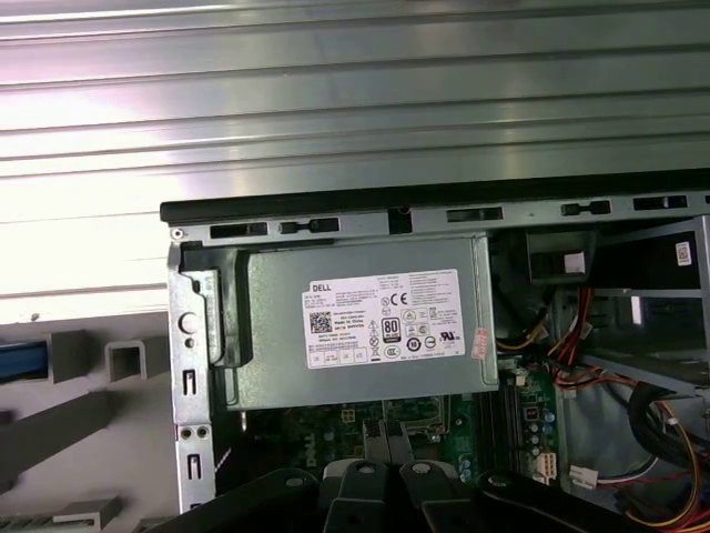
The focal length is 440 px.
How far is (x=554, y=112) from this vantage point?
1.267 ft

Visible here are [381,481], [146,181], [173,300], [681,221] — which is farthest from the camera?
[146,181]

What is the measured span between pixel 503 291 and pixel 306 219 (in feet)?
0.727

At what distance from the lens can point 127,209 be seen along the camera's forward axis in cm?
37.4

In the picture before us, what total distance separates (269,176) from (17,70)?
238 millimetres

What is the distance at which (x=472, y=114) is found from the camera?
38.4 cm

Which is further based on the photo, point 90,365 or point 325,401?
point 90,365

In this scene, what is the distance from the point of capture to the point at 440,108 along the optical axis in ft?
1.259

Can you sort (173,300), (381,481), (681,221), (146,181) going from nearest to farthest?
(381,481) → (173,300) → (681,221) → (146,181)

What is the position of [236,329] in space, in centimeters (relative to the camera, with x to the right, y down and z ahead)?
(-5.5, 2.6, 20.4)

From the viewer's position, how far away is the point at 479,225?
0.209 meters

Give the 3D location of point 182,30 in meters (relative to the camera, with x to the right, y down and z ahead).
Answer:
(-0.151, -0.212, 0.381)

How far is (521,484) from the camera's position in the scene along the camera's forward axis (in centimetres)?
9.7

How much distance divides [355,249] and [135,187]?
255 mm

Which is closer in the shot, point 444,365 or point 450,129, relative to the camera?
point 444,365

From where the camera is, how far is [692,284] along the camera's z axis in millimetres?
228

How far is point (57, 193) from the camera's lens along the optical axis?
14.71 inches

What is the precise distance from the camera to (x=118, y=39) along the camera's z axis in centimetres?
38.0

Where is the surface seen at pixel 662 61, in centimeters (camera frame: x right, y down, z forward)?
(27.7, -19.0, 39.0)

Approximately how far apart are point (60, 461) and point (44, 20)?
0.377 m

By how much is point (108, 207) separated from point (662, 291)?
414 mm

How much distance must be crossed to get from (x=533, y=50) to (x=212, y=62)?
0.284 metres
